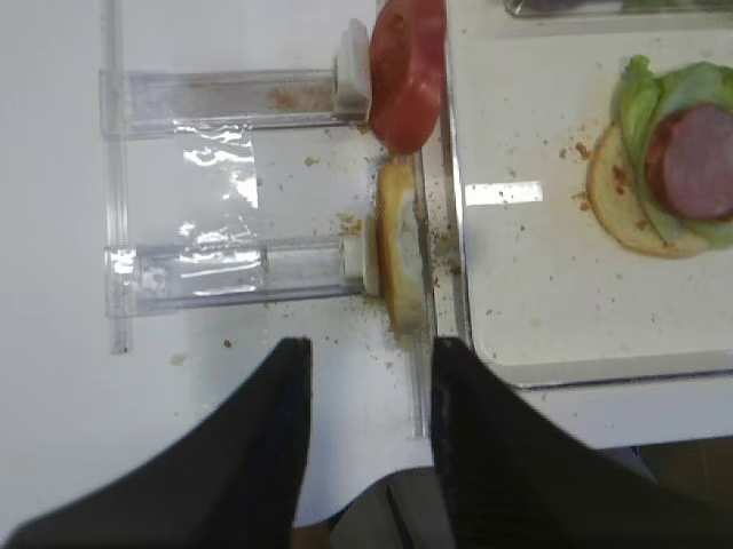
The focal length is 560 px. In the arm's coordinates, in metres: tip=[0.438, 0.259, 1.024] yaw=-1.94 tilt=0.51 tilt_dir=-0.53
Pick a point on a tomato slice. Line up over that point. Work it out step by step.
Tomato slice: at (409, 69)
Going straight down, the gripper lands at: (335, 340)
Offset right in the picture ≈ 0.035 m
Offset up in the picture ≈ 0.139 m
Picture right, in the arm's axes = (cos(yaw), sin(yaw)) = (cos(-1.94), sin(-1.94)) = (-0.361, -0.933)
Picture up, in the arm's axes = (-sin(yaw), cos(yaw)) = (0.933, -0.361)
Move = offset right × picture right + offset up × picture up = 0.035 × (-0.361, -0.933) + 0.139 × (0.933, -0.361) = (0.117, -0.083) m
New position = tip + move = (0.438, 0.259) + (0.117, -0.083) = (0.555, 0.176) m
Distance to move = √(0.117² + (-0.083)²) = 0.143 m
Lined up to begin with (within 0.02 m)? 0.143 ≥ 0.02, so no
